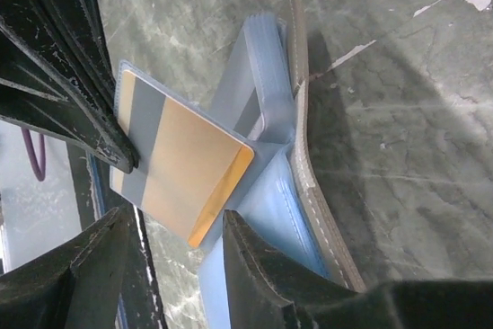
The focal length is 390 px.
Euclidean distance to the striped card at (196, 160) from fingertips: 24 millimetres
